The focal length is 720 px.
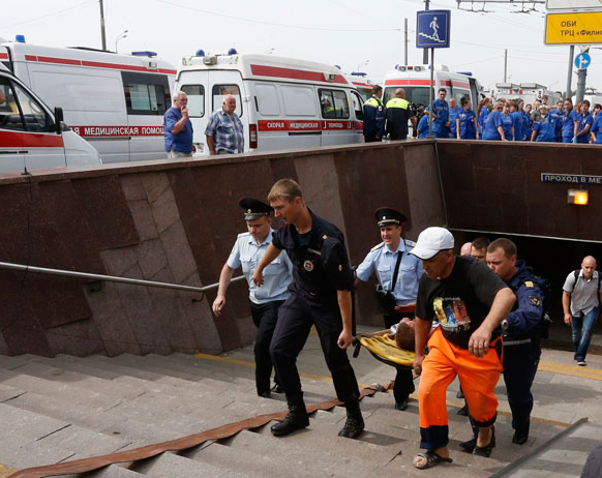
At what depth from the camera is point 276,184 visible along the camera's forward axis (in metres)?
4.68

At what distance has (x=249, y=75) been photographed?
43.9 ft

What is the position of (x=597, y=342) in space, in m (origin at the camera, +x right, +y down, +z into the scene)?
(5.87, 2.06, 14.24)

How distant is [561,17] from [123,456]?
19642 millimetres

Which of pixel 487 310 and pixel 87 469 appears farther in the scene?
pixel 487 310

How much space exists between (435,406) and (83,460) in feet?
6.55

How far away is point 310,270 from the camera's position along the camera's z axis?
4.73 meters

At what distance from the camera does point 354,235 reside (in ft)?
35.8

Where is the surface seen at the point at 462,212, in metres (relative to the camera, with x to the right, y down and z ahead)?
(3.10, -0.51, 13.78)

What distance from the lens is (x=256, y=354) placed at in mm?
5890

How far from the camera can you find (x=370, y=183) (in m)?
11.5

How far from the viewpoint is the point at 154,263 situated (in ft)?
24.2

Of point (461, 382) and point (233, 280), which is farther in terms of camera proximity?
point (233, 280)

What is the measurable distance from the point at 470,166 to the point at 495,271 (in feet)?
28.6

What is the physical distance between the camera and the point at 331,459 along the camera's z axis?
4.14 m

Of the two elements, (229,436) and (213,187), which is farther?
(213,187)

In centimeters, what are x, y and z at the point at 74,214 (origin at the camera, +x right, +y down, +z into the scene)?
(-207, -22, 658)

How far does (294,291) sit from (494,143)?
8972 mm

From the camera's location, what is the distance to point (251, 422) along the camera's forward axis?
186 inches

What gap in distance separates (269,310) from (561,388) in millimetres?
3596

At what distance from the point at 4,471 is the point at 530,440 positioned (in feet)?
11.6

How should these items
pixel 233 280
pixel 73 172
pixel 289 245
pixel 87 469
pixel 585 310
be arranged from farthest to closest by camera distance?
pixel 585 310 → pixel 233 280 → pixel 73 172 → pixel 289 245 → pixel 87 469

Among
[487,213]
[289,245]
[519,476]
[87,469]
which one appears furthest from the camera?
[487,213]
